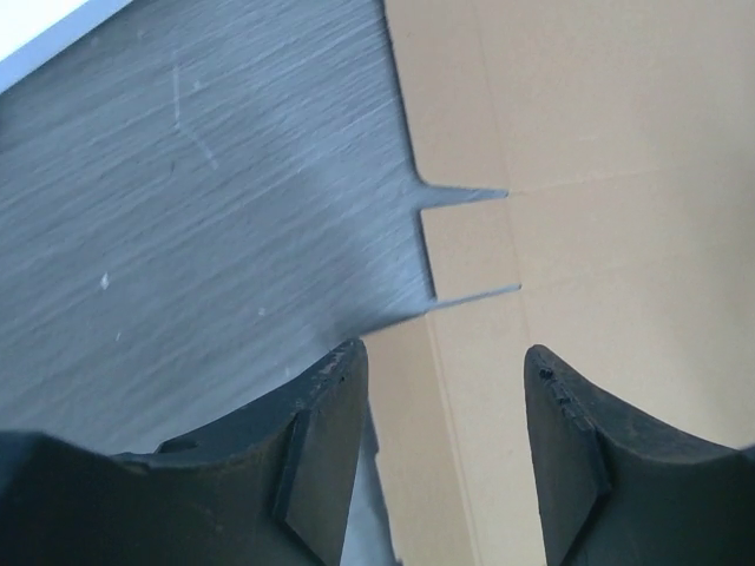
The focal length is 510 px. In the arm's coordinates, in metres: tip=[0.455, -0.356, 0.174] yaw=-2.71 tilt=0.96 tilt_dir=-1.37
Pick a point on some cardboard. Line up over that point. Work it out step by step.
Cardboard: at (627, 109)
Spot straight below the gripper: (363, 330)
Offset right in the image ≈ 0.174 m
Offset up in the image ≈ 0.149 m
Image right, in the arm's axes = (cos(yaw), sin(yaw)) = (cos(-2.71), sin(-2.71)) = (-0.908, -0.418)
Image up, in the arm's axes = (-sin(yaw), cos(yaw)) = (0.418, -0.908)
Move = offset right × image right + offset up × image up = 0.174 × (-0.908, -0.418) + 0.149 × (0.418, -0.908) = (-0.096, -0.208) m
Goal = tip + move = (0.455, -0.356) + (-0.096, -0.208) = (0.359, -0.564) m
Distance to move = √((-0.096)² + (-0.208)²) = 0.229 m
Lined up before the move (within 0.02 m)? 0.229 ≥ 0.02, so no
